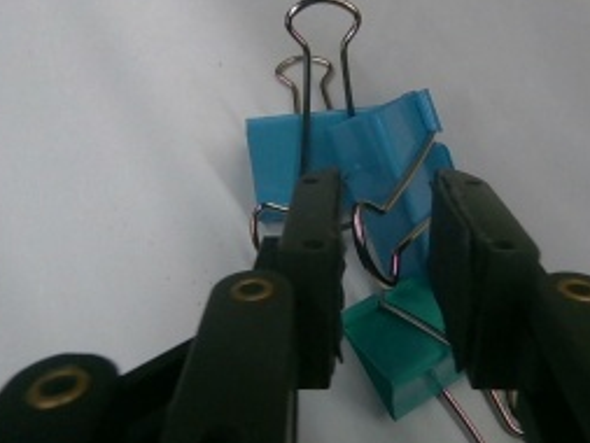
the spot at [558, 294] observed depth: 0.068m
farthest of the spot at [551, 50] and the spot at [413, 441]: the spot at [551, 50]
real distance the spot at [190, 103] to the spot at [551, 50]: 0.122m
